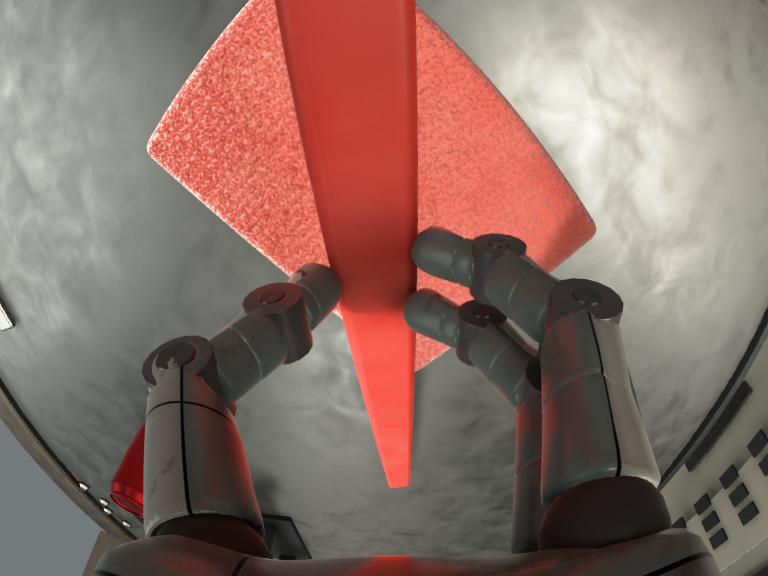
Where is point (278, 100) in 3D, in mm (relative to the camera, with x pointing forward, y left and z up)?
(228, 72, 129)

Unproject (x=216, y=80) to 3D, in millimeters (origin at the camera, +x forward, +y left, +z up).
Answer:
(219, 118, 147)

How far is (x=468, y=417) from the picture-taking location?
41.5 cm

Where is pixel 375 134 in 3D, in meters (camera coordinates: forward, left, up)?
(0.085, 0.002, 0.037)

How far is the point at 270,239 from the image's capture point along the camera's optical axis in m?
0.28

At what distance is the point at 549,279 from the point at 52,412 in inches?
30.97

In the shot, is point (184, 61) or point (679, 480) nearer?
point (184, 61)

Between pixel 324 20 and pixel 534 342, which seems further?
pixel 534 342

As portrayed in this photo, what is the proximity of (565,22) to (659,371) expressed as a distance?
417 millimetres

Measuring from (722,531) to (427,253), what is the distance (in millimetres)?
1731

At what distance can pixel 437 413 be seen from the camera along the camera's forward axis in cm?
41.0

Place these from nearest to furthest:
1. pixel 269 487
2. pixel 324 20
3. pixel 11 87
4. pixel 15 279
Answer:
pixel 324 20, pixel 11 87, pixel 15 279, pixel 269 487

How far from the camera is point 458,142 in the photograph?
243 mm

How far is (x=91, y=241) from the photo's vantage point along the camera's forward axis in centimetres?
30.4

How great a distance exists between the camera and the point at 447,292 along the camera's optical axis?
30.4 centimetres

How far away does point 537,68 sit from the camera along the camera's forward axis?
0.757ft

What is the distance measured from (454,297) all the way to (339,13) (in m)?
0.26

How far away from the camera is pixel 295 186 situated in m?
0.26

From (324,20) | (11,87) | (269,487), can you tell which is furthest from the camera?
(269,487)

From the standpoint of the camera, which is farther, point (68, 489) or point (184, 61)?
point (68, 489)

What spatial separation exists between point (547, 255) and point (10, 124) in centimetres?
56.0

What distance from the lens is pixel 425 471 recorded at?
47.4cm

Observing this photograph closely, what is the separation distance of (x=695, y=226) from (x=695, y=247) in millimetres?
25
